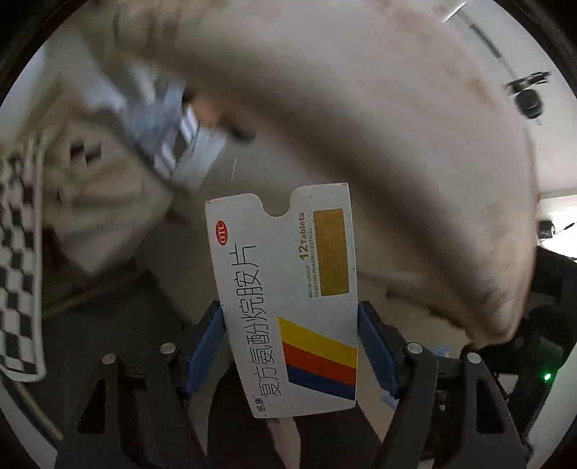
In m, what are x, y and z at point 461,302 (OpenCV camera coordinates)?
(0.258, 0.088, 0.250)

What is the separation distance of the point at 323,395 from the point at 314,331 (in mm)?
48

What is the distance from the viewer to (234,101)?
0.196 meters

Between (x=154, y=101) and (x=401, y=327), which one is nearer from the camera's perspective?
(x=154, y=101)

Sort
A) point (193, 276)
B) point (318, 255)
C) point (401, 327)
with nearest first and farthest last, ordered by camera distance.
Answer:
point (318, 255) → point (193, 276) → point (401, 327)

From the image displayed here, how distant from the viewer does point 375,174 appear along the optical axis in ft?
0.625

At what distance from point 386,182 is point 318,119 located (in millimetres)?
87

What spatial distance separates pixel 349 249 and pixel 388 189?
0.130 meters

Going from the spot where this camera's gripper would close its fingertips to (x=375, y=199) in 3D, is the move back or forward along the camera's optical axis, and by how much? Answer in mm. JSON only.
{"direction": "forward", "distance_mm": 81}

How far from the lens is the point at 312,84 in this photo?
0.519ft

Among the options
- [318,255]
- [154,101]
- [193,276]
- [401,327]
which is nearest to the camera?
[318,255]

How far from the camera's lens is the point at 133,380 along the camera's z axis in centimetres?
5.1

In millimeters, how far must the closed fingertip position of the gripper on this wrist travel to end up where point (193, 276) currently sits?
785

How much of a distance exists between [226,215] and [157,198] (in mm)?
377

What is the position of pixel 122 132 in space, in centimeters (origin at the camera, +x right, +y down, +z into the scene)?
(-39.4, -26.2, 35.5)

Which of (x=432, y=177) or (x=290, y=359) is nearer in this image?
(x=290, y=359)

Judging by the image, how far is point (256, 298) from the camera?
10.2cm

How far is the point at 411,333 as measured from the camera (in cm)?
103.9

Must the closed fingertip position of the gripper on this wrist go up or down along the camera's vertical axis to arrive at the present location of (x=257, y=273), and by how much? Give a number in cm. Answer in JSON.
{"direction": "up", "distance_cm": 2.1}

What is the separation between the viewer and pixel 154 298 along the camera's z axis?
2.224 feet

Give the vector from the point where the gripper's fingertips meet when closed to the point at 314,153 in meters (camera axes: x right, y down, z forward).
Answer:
(0.024, -0.126, 0.075)

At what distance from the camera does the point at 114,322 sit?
0.411 m

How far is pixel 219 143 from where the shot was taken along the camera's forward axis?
0.816m

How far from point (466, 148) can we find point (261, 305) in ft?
1.020

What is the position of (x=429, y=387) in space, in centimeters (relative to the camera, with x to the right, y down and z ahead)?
(3.9, 4.0, 4.3)

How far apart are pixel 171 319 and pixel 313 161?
2.475 feet

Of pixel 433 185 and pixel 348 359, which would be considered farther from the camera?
pixel 433 185
